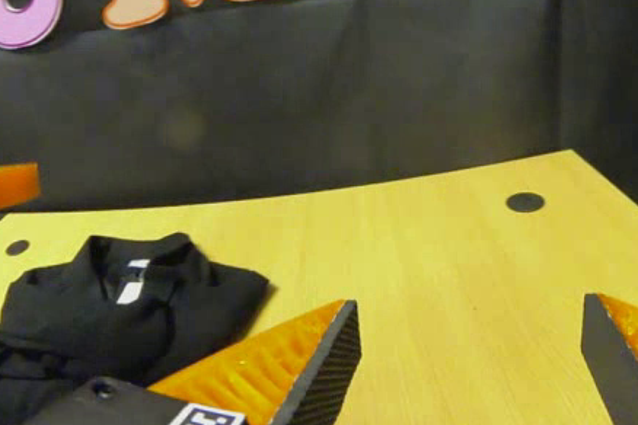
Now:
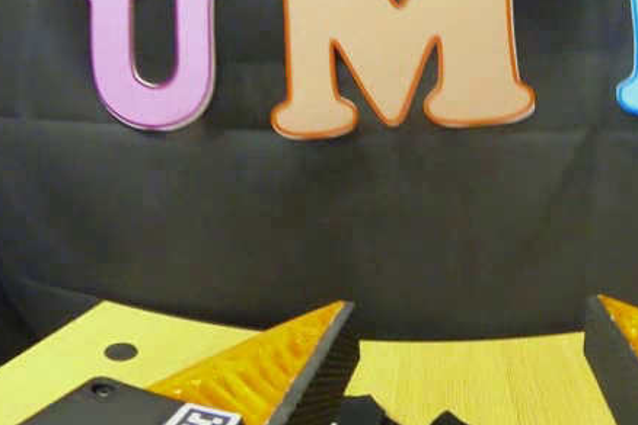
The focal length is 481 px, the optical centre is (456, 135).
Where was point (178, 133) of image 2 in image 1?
[40, 45]
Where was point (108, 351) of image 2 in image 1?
[8, 249]
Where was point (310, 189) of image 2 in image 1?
[141, 72]
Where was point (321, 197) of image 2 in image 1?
[149, 77]
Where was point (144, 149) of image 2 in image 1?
[17, 64]
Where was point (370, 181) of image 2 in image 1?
[186, 57]
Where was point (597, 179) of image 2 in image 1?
[371, 37]
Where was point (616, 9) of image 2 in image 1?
out of view
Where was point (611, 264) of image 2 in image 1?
[397, 109]
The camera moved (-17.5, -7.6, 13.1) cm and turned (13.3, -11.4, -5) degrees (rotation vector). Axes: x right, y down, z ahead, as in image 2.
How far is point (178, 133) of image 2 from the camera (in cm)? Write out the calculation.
Same point in image 1: (40, 45)
Lens distortion: too large to triangulate
Depth by eye ≈ 62.4 cm
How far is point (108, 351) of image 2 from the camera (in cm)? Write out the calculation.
Same point in image 1: (8, 249)
Lens distortion: too large to triangulate
Depth by eye ≈ 50.5 cm
